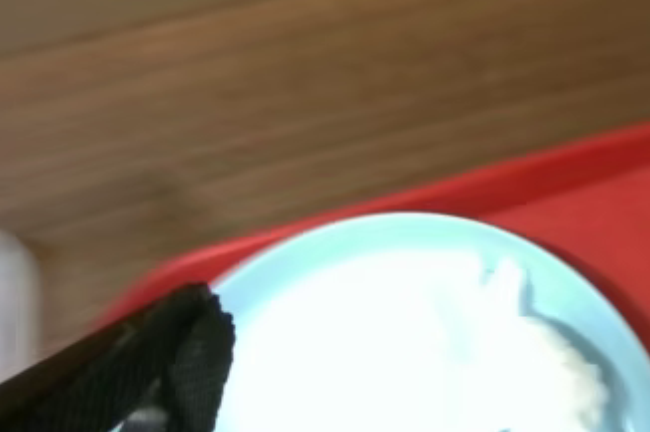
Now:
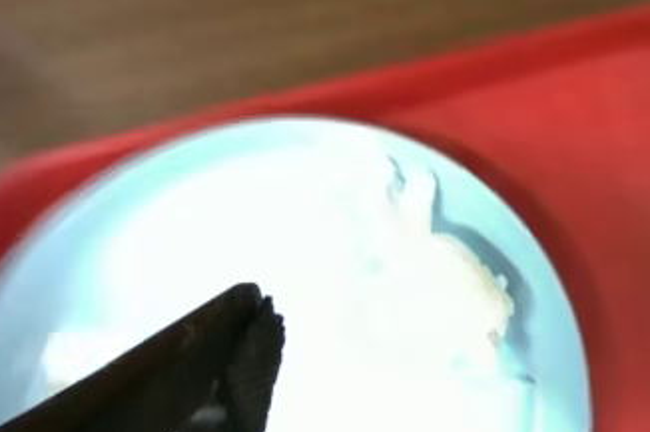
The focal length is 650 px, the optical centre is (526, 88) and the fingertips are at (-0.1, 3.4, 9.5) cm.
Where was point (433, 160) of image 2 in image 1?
[522, 249]
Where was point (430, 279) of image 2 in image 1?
[519, 364]
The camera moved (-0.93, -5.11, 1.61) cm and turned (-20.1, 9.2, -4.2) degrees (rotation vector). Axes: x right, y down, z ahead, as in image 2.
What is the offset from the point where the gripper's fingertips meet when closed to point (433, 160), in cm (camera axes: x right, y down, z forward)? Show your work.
In image 1: (522, 249)
Lens distortion: small
With the camera's turn undone = (522, 249) rotated by (20.1, -9.2, 4.2) degrees = (414, 13)
Disparity in y = 13 - 160 = -147 px
Pixels from centre = 13 - 88 = -75 px
Depth = (focal length · move down - pixels from centre · move ahead) / disparity = (650 · (-5.11) - (-75) · 1.61) / (-147) = (-3321.5 - (-120.75)) / (-147) = -3200.75 / (-147) = 21.8 cm
Right of the camera = (x - centre x) · depth / focal length = (433 - 526) · 21.8 / 650 = -3.1 cm
Down from the camera = (y - centre y) · depth / focal length = (160 - 88) · 21.8 / 650 = 2.4 cm
Offset = (right, down, depth) - fingertips = (-3.1, 2.4, 21.8) - (-0.1, 3.4, 9.5) = (-3.0, -1.0, 12.3) cm
Would closing now pinch that exact spot? no
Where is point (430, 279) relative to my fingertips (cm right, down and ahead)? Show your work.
In image 1: (519, 364)
Lens distortion: small
With the camera's turn undone = (519, 364) rotated by (20.1, -9.2, 4.2) degrees = (406, 118)
Disparity in y = 118 - 279 = -161 px
Pixels from centre = 118 - 88 = 30 px
Depth = (focal length · move down - pixels from centre · move ahead) / disparity = (650 · (-5.11) - 30 · 1.61) / (-161) = (-3321.5 - 48.3) / (-161) = -3369.8 / (-161) = 20.9 cm
Right of the camera = (x - centre x) · depth / focal length = (430 - 526) · 20.9 / 650 = -3.1 cm
Down from the camera = (y - centre y) · depth / focal length = (279 - 88) · 20.9 / 650 = 6.1 cm
Offset = (right, down, depth) - fingertips = (-3.1, 6.1, 20.9) - (-0.1, 3.4, 9.5) = (-3.0, 2.7, 11.4) cm
Would closing now pinch that exact spot? no
